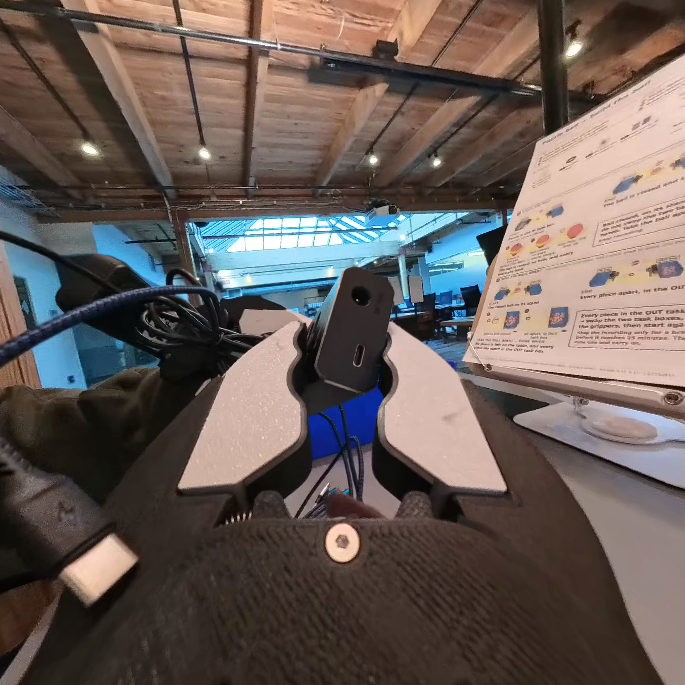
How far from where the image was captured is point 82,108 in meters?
3.059

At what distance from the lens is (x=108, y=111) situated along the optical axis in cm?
314.0

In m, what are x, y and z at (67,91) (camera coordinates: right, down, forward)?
(-2.717, -2.477, 2.836)

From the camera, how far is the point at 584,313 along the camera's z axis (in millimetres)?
340

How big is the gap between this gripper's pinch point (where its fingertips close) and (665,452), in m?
0.438

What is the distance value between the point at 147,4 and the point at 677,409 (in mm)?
3739

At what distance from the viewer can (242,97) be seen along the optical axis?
3.237 meters

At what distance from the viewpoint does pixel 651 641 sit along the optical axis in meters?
0.169

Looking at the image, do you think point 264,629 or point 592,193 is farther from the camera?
point 592,193

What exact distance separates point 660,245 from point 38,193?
617.2 cm

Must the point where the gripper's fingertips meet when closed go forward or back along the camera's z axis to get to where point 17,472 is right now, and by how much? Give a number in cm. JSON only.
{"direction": "back", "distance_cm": 9.0}

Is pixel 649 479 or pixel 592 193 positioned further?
pixel 592 193

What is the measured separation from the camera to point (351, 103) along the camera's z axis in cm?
357.8

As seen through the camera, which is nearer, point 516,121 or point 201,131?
point 201,131

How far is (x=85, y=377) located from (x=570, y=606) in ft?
20.989

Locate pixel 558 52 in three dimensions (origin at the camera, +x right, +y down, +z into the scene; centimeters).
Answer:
(50.5, -67.6, 67.1)

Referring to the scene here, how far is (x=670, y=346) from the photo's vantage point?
26.5 cm

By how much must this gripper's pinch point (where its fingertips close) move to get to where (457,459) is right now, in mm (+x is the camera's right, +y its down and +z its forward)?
(27, 36, -76)

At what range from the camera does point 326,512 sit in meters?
0.303

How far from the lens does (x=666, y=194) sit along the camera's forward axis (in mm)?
309

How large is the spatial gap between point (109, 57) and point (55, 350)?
3732mm

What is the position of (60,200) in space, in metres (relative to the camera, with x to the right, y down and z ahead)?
(-4.067, -2.048, 4.139)

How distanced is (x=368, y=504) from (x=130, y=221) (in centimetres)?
585.6

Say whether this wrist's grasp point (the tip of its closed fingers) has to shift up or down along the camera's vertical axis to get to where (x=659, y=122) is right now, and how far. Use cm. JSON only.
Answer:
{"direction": "up", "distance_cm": 25.8}

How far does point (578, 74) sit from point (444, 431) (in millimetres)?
5480

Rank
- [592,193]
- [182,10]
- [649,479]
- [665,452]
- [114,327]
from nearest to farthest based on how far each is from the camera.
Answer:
[114,327]
[649,479]
[665,452]
[592,193]
[182,10]

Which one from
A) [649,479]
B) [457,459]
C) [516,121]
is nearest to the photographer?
[457,459]
